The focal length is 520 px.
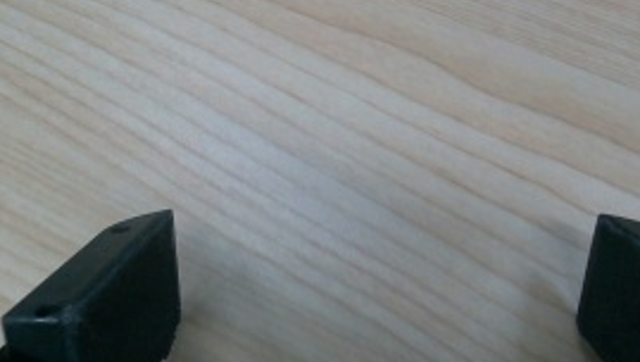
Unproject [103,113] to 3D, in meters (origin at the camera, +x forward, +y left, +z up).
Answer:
(0.130, 0.053, 0.017)

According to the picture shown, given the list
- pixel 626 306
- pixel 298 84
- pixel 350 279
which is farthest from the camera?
pixel 298 84

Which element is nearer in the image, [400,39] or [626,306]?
[626,306]

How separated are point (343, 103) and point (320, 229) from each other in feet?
0.114

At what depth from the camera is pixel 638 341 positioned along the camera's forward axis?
74 millimetres

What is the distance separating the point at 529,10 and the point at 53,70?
0.128 m

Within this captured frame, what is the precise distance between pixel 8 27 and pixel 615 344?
16.3 centimetres

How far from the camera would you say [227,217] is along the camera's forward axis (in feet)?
0.374

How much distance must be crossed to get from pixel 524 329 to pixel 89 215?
0.313ft

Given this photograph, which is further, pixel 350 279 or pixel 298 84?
pixel 298 84

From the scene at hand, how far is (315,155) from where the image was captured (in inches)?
4.79

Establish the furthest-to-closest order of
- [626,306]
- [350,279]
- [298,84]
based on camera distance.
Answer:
[298,84], [350,279], [626,306]

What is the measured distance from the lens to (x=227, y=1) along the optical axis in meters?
0.149

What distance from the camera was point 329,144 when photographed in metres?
0.123

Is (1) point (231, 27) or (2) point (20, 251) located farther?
(1) point (231, 27)

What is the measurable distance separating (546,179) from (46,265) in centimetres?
11.1

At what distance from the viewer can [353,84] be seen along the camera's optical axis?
132 millimetres

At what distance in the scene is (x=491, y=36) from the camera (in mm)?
140

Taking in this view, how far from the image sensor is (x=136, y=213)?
0.379ft

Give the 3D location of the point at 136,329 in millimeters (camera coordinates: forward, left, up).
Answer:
(74, 27, -22)

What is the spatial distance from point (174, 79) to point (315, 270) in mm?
63

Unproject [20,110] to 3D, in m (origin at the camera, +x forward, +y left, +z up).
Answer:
(0.131, 0.075, 0.017)

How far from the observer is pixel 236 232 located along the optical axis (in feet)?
0.368
